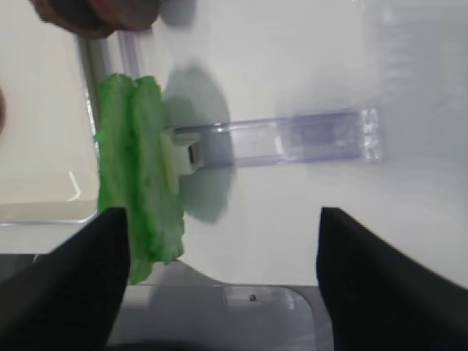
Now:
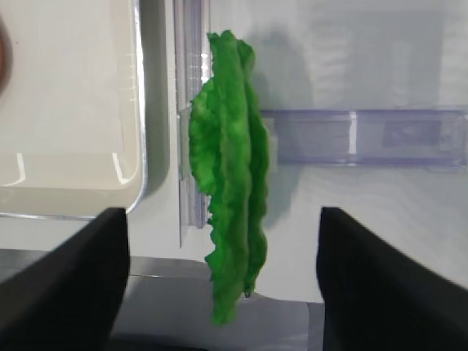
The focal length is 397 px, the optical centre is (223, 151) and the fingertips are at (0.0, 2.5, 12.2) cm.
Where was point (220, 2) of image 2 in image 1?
[149, 48]
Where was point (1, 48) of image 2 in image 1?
out of view
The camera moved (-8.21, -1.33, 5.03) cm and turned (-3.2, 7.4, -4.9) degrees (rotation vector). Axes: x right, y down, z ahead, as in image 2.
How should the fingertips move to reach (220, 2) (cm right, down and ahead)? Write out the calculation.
In image 1: (149, 48)
Lens distortion: small
Corrected for the turn = (149, 48) rotated by (3.2, -7.4, 4.9) degrees = (103, 12)
Shift in x = 103 - 220 = -117 px
Pixels from centre = 103 - 223 = -120 px
Depth = (focal length * move right - pixels from centre * move ahead) / shift = (397 * (-8.21) - (-120) * 5.03) / (-117) = (-3259.37 - (-603.6)) / (-117) = -2655.77 / (-117) = 22.7 cm
Right of the camera = (x - centre x) * depth / focal length = (220 - 223) * 22.7 / 397 = -0.2 cm
Down from the camera = (y - centre y) * depth / focal length = (2 - 151) * 22.7 / 397 = -8.5 cm
From the fingertips = (right, down, depth) - fingertips = (-0.2, -8.5, 22.7) - (0.0, 2.5, 12.2) = (-0.2, -11.0, 10.5) cm
Between the fingers? no
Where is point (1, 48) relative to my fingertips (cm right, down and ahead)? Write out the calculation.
In image 1: out of view, so can't triangulate
Depth by eye: about 24.0 cm
Right of the camera = (x - centre x) * depth / focal length = (1 - 223) * 24.0 / 397 = -13.4 cm
Down from the camera = (y - centre y) * depth / focal length = (48 - 151) * 24.0 / 397 = -6.2 cm
From the fingertips = (right, down, depth) - fingertips = (-13.4, -6.2, 24.0) - (0.0, 2.5, 12.2) = (-13.4, -8.7, 11.8) cm
Between the fingers? no
